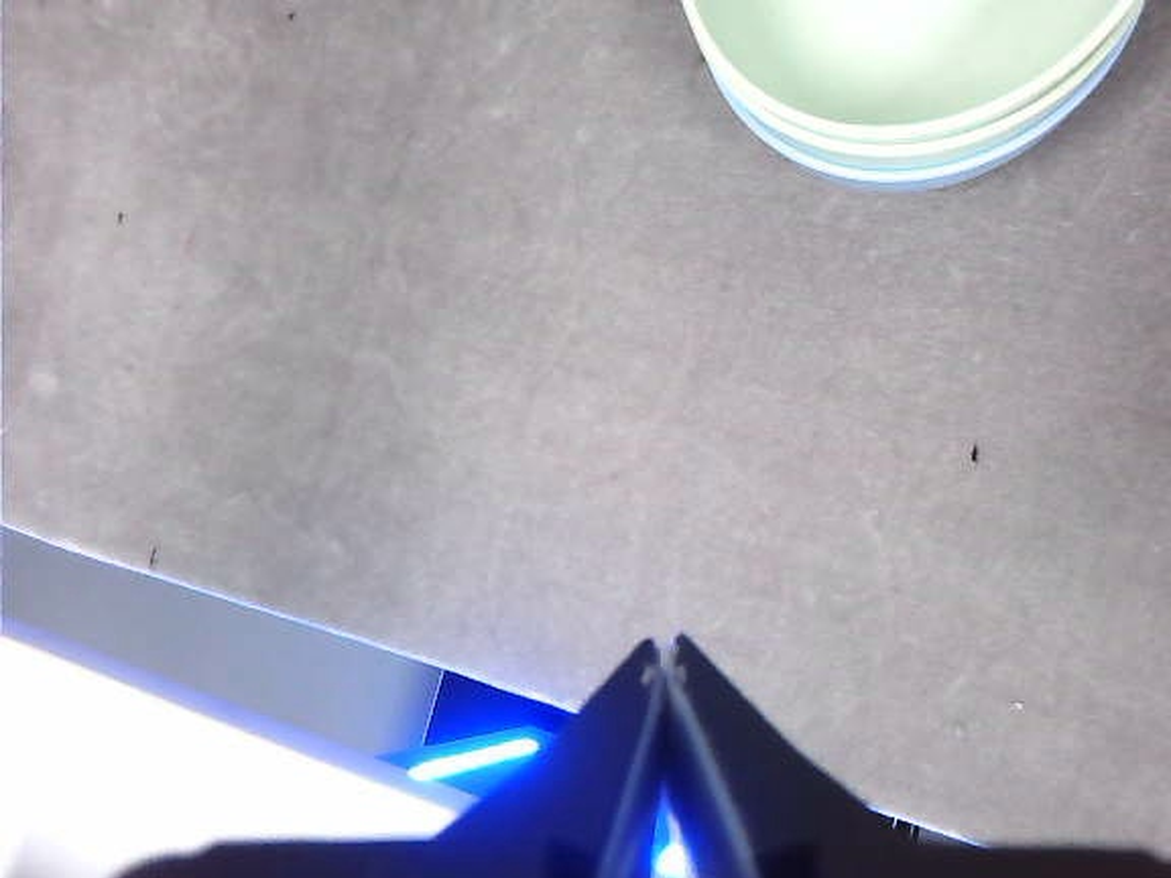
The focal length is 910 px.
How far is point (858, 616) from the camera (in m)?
0.33
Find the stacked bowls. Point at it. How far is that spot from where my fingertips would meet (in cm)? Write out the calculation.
Where the fingertips would meet: at (665, 661), depth: about 13.4 cm
Stacked bowls: at (913, 94), depth: about 33.1 cm
Ahead = object depth - fingertip depth = 33.1 - 13.4 = 19.7 cm
Right of the fingertips: about 8.9 cm
Down from the fingertips: about -16.6 cm
Straight-line distance = sqrt(ahead^2 + right^2 + down^2) = sqrt(19.7^2 + 8.9^2 + (-16.6)^2) = 27.3 cm
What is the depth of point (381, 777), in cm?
38.2
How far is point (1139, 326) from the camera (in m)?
0.31
